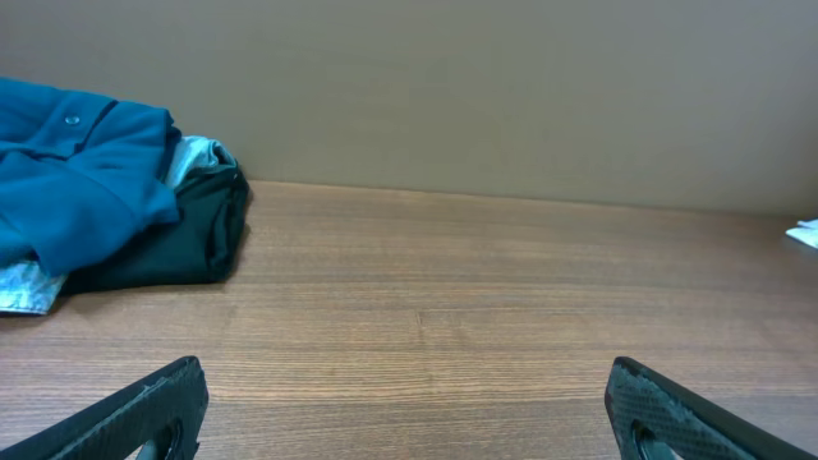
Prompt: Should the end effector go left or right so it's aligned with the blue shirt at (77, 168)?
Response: Left.

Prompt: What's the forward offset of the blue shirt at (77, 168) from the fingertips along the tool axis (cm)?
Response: Approx. 29 cm.

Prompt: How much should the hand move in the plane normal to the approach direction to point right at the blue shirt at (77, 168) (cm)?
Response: Left by 30 cm, then down by 4 cm.

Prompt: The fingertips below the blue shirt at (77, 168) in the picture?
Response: Yes.

